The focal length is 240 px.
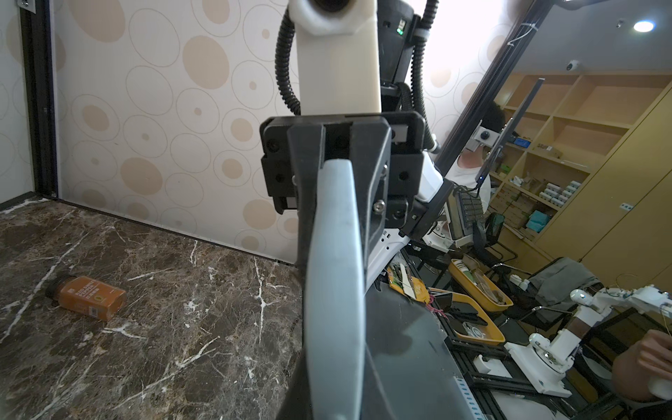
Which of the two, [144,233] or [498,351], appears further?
[498,351]

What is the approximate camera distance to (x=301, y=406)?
61 mm

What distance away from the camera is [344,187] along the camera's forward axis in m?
0.081

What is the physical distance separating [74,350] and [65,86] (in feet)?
1.844

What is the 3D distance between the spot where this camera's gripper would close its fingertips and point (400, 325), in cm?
75.1

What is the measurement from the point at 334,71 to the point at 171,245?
69.2 centimetres

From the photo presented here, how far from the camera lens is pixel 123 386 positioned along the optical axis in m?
0.373

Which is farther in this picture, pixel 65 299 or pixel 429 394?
pixel 429 394

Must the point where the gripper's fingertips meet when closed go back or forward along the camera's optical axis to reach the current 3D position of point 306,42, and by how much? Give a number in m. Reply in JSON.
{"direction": "forward", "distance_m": 0.023}

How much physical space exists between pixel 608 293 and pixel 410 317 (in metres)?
0.589

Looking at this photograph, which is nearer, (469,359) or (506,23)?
(469,359)

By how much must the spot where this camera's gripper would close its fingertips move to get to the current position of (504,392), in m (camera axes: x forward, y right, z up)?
(-0.027, 0.050, 0.002)

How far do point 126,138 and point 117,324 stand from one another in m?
0.444

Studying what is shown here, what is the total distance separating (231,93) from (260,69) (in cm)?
9.5

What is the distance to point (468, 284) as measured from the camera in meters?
1.353

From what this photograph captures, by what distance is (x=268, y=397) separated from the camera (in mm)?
444

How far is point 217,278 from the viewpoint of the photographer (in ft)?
2.006

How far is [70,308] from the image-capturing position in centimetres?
41.9

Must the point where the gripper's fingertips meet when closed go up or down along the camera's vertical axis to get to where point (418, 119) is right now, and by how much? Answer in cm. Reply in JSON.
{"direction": "up", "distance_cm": 10.2}

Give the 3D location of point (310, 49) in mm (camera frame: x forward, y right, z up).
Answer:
(119, -11, 75)

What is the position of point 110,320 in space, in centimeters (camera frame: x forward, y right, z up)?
(43.7, -41.5, -19.3)

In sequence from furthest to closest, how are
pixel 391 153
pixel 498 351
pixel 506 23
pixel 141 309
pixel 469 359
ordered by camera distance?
pixel 498 351 > pixel 506 23 > pixel 141 309 > pixel 391 153 > pixel 469 359

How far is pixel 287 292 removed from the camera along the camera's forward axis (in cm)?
67.0

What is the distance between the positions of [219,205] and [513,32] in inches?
36.46

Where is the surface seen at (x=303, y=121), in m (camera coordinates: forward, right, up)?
(0.126, -0.016, 0.044)

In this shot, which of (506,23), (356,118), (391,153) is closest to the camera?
(356,118)

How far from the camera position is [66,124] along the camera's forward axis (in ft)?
1.938
